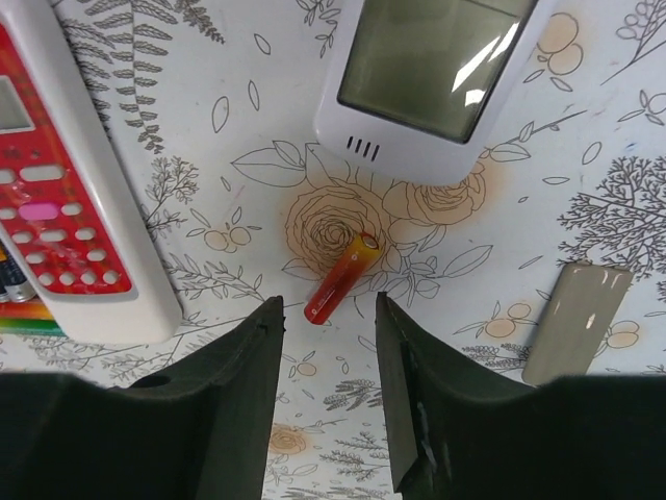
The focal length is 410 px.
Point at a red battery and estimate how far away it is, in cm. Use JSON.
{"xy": [342, 276], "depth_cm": 15.2}
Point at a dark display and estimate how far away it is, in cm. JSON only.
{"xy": [428, 73], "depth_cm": 9.9}
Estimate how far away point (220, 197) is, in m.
0.149
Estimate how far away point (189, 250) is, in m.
0.164
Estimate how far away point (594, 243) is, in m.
0.140
